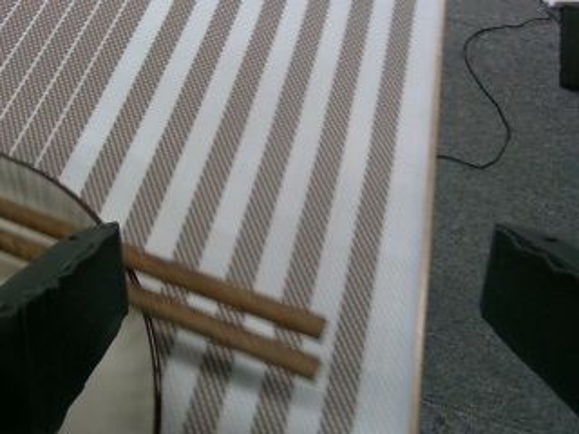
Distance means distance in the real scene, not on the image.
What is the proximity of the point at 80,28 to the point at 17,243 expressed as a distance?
117 mm

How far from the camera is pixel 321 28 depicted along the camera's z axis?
0.674 ft

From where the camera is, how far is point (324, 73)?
0.638ft

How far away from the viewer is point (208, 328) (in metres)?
0.122

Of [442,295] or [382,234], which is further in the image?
[442,295]

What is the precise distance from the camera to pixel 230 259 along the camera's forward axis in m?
0.154

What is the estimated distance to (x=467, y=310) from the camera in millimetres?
826

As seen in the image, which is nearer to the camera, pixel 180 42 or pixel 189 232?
pixel 189 232

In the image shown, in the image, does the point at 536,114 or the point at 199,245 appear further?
the point at 536,114

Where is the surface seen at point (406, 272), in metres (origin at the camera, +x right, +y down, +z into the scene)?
(0.047, 0.022, 0.161)

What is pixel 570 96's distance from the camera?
106.8 cm

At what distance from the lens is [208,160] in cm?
16.9

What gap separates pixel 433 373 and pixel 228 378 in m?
0.744

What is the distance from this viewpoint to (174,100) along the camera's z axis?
0.587 feet

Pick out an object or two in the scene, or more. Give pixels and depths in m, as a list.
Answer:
- striped placemat [283,116]: 0.182 m

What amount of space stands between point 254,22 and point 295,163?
3.35 inches

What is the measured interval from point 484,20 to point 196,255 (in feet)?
4.225

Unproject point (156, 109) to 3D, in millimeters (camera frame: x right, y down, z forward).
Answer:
(-61, -49, 176)
